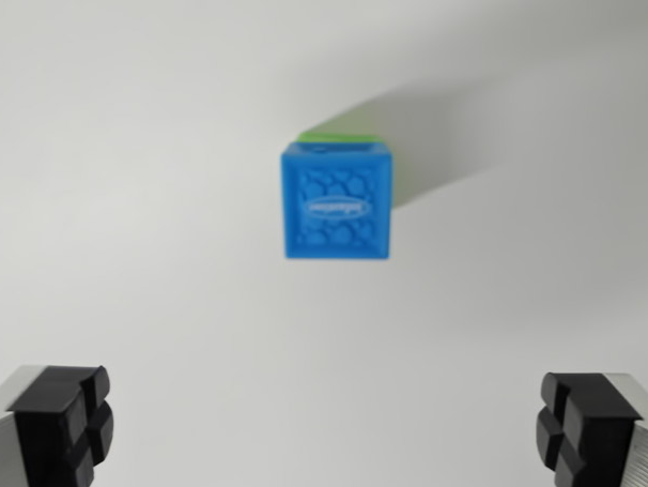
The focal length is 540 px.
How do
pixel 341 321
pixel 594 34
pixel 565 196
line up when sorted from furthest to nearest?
pixel 341 321
pixel 565 196
pixel 594 34

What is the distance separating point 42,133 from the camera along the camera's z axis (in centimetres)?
36.1

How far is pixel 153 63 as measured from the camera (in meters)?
0.34

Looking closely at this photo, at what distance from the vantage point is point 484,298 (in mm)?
385

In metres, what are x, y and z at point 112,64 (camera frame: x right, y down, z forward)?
(-0.133, -0.113, 0.347)

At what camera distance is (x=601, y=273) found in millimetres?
377

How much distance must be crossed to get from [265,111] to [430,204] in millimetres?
125

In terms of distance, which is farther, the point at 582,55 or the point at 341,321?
the point at 341,321

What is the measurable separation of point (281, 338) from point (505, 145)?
0.21m

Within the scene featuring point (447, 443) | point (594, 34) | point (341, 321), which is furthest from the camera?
point (447, 443)

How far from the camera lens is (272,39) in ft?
1.11

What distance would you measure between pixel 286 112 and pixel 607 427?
294mm

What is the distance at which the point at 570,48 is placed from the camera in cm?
33.4

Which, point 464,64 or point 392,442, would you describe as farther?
point 392,442

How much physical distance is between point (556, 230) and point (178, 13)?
0.930 ft

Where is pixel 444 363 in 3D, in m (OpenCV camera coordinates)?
(0.090, 0.089, 0.402)

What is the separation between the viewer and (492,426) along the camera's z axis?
0.42m

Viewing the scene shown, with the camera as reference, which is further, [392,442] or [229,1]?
[392,442]

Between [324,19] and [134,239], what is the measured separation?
19.4 centimetres

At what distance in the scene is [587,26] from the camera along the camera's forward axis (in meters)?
0.33

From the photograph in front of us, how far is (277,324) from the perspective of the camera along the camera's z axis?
397 millimetres

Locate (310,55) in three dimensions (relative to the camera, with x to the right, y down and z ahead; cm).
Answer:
(-0.8, -11.8, 33.9)

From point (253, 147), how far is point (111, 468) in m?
0.28
